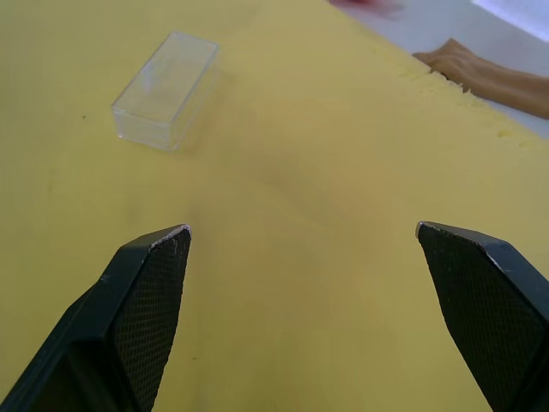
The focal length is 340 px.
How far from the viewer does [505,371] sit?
0.215ft

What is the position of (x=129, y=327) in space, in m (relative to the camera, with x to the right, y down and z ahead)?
(-0.027, 0.022, 0.061)

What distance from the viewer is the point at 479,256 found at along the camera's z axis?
0.072 m

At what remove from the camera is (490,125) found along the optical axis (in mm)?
307

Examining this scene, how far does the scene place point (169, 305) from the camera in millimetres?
83

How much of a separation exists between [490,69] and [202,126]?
0.328 meters

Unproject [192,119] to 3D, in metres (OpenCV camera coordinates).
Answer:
(-0.055, -0.055, 0.217)

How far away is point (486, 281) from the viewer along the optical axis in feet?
0.230

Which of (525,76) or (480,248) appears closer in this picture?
(480,248)

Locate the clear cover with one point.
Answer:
(166, 90)

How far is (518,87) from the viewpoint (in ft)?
1.174

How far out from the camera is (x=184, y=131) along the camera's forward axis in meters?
0.210

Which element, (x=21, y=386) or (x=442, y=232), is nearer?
(x=21, y=386)

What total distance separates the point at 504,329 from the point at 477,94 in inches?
14.43

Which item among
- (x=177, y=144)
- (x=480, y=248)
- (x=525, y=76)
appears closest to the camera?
(x=480, y=248)

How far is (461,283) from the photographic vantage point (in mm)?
80

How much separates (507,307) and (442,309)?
2.8 centimetres
